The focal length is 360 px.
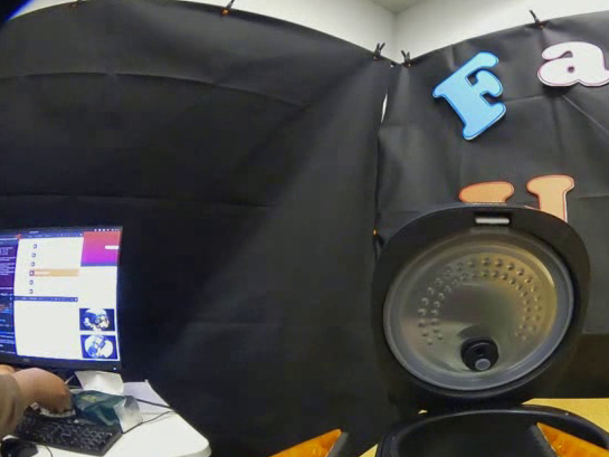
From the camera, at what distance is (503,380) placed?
0.29 metres

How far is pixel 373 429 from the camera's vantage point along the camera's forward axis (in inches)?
34.18

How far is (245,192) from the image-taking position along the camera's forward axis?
2.872ft

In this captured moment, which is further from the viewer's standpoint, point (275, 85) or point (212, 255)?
point (275, 85)

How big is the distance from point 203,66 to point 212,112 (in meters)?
0.16

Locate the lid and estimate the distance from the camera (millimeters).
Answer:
(478, 302), 287 millimeters

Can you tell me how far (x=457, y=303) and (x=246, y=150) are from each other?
730mm

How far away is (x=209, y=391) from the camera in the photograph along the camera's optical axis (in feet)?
2.45

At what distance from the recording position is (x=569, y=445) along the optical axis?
8.0 cm

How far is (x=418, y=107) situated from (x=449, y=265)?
952mm

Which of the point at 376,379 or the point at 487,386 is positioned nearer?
the point at 487,386

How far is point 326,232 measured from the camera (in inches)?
37.61

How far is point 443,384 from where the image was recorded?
0.30 m

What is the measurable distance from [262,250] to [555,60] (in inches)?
39.03

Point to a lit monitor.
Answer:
(44, 295)

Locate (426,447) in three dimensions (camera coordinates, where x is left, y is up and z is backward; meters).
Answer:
(-0.102, -0.244, -0.272)

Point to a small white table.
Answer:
(160, 449)

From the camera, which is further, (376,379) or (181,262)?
(376,379)

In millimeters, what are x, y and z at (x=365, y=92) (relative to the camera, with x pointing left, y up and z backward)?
(-163, 518, -1104)

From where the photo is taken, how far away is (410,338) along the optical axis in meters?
0.30

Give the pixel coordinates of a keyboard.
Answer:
[65, 429]
